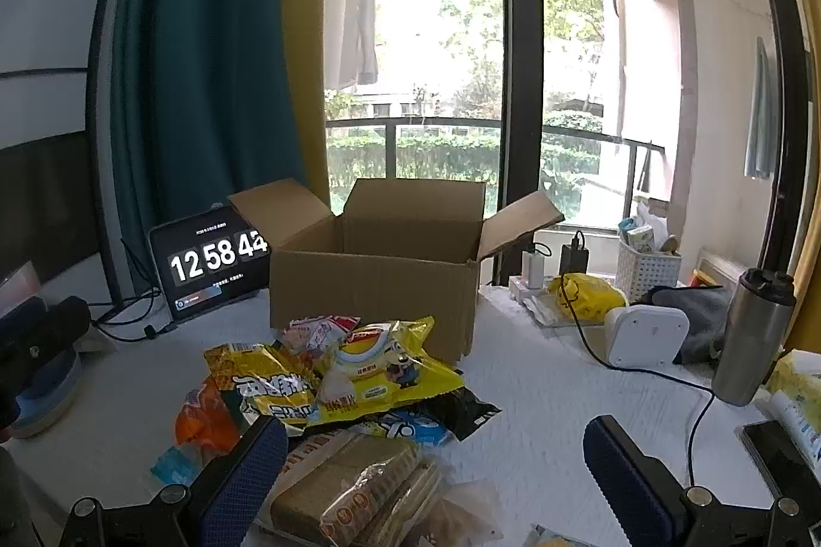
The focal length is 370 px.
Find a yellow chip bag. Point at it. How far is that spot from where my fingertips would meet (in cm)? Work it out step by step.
Where the fingertips would meet: at (436, 413), depth ≈ 12.9 cm
Yellow chip bag: at (380, 368), depth ≈ 28.1 cm
Forward = object depth − fingertip depth = 28.1 − 12.9 = 15.2 cm
Right of the fingertips ≈ -4.2 cm
Down from the fingertips ≈ 0.8 cm
Straight-line distance = √(forward² + right² + down²) = √(15.2² + (-4.2)² + 0.8²) = 15.8 cm
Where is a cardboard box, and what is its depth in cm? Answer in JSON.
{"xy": [407, 244], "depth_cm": 67.1}
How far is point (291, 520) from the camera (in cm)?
17.8
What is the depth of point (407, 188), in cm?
69.8
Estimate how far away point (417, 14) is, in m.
1.605
